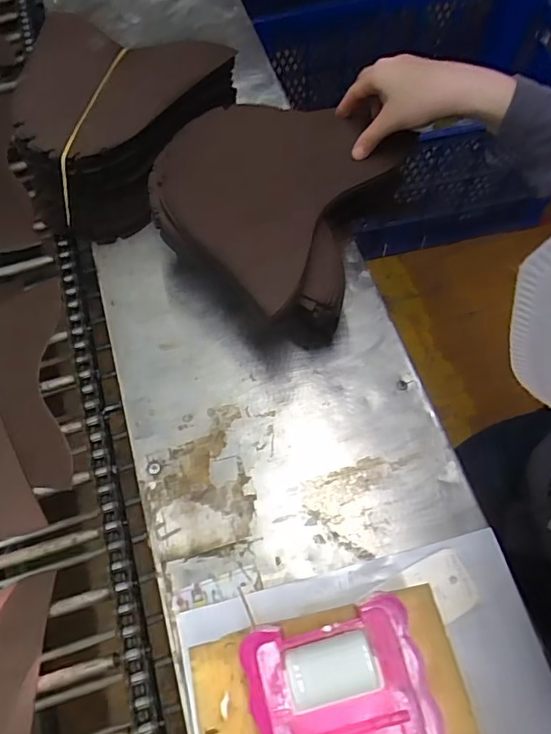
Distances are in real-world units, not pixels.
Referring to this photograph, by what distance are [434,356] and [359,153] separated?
902 mm

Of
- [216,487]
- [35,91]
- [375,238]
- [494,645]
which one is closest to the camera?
[494,645]

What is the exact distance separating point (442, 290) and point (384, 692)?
123.2cm

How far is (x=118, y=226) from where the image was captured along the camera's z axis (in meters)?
0.62

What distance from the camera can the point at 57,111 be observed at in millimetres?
692

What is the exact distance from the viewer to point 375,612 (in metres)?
0.33

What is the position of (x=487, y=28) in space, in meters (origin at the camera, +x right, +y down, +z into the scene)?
(0.552, -0.884, 1.373)

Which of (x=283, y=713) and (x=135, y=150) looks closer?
(x=283, y=713)

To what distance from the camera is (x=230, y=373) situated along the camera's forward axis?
551 millimetres

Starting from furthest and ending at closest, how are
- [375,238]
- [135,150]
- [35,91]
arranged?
[375,238], [35,91], [135,150]

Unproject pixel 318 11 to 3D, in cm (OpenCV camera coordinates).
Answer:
(10.7, -89.2, 132.2)

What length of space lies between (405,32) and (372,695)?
5.006 ft

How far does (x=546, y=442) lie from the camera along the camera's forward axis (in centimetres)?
54.2

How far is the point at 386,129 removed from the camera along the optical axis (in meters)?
0.49

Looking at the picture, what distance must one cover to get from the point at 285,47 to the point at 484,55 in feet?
1.73

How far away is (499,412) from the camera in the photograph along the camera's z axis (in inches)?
47.95

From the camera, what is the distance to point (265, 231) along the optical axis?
511 mm

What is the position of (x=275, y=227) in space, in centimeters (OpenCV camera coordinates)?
(0.0, -13.7, 51.5)

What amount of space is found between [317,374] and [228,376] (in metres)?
0.09

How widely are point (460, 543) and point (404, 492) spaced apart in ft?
0.21

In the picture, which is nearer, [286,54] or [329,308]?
[329,308]

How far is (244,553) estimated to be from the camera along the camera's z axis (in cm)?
47.6

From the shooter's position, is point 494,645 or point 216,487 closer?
point 494,645
